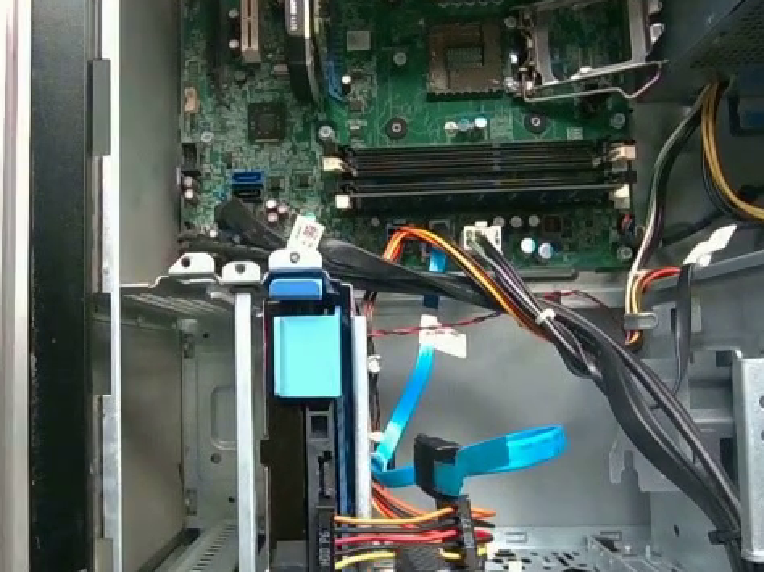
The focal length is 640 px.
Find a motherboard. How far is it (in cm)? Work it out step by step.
Position in the image: (377, 76)
Edges: (183, 99), (629, 103)
Span in pixels = √((629 - 183)² + (103 - 99)²) = 446 px
True span ≈ 24.6 cm
Depth = focal length · true span / span in pixels = 640 · 24.6 / 446 = 35.3 cm
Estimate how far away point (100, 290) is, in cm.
20.5
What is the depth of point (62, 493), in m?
0.196
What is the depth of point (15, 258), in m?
0.387
